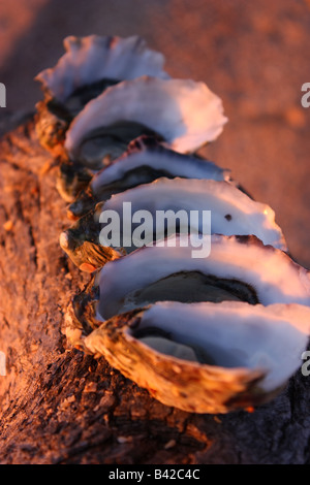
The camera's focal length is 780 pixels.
[request] Find the distance between the oyster at (167, 202) and the camera. Use centimeters.
[reply] 28.2
